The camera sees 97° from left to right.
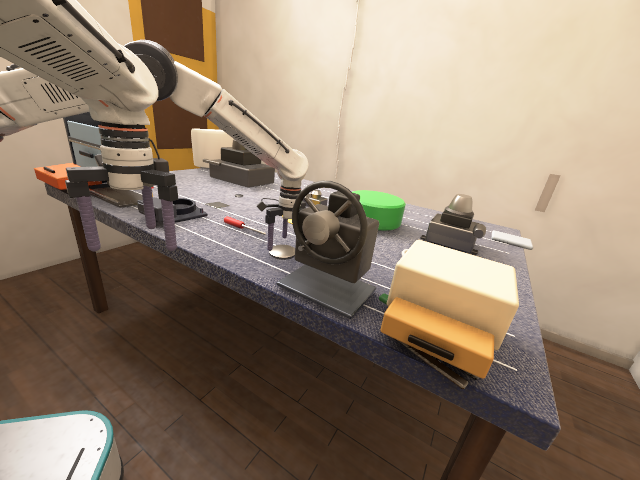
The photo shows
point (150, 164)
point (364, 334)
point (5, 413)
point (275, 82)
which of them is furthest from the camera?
point (275, 82)

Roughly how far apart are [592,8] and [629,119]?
56.9 cm

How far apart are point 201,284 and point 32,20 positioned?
76.93 inches

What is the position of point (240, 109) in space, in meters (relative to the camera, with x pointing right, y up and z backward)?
(-0.188, 0.309, -0.671)

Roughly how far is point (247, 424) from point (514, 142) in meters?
2.032

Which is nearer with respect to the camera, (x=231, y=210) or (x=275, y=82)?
(x=231, y=210)

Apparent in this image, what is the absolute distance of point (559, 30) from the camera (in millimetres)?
1453

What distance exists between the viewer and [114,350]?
141.3 centimetres

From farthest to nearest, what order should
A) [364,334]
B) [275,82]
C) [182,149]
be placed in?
[182,149]
[275,82]
[364,334]

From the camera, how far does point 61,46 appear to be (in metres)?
0.262

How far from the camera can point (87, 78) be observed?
0.323 m

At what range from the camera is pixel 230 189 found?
1.591m

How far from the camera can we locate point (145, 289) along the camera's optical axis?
1891mm

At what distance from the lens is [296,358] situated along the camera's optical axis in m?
1.492

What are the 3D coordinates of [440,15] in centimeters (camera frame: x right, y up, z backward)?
(71.8, 133.7, -168.7)

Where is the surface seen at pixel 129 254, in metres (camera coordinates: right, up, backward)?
(-1.538, -0.117, -2.287)

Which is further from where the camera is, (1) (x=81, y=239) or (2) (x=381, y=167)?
(2) (x=381, y=167)

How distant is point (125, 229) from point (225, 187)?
656 millimetres

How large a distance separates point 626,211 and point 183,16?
328.9cm

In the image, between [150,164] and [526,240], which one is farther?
[526,240]

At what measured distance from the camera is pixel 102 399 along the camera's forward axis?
46.48 inches

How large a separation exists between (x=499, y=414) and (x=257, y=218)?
1.000m

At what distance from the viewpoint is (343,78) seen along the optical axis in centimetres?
208.8
